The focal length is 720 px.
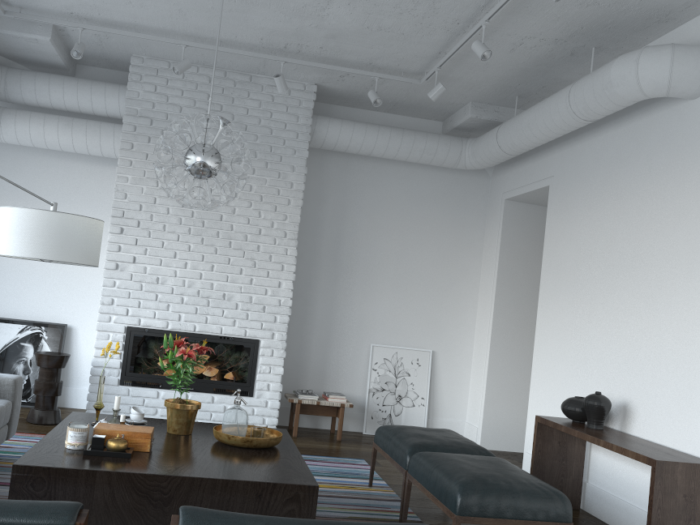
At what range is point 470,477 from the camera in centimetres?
347

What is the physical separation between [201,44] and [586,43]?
290cm

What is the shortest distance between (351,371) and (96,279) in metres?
2.62

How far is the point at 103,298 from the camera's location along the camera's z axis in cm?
615

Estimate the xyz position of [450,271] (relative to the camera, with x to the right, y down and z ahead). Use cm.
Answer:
(103, 9, 740)

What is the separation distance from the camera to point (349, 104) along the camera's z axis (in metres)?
7.15

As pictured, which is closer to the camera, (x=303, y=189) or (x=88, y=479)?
(x=88, y=479)

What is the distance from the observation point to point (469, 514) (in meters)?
3.31

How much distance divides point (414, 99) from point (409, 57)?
3.55 feet

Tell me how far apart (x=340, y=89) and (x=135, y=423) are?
387 centimetres

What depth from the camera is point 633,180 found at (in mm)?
4951

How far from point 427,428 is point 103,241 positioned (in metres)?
3.71

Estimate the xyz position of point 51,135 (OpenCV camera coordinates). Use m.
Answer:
(-2.61, -1.11, 6.24)

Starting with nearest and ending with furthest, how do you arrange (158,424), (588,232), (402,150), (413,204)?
(158,424) < (588,232) < (402,150) < (413,204)

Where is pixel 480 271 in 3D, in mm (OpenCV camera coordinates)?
(1345, 97, 7457)

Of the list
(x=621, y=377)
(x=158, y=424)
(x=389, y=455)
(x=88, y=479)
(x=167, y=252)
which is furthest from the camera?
(x=167, y=252)

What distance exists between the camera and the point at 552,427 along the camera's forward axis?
187 inches

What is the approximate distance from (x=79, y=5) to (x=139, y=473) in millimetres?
3770

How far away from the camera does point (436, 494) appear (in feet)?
11.8

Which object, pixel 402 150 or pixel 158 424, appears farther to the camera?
pixel 402 150

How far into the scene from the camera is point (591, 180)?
5.49 meters

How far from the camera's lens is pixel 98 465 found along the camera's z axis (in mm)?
3102

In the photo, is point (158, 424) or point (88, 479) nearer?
point (88, 479)
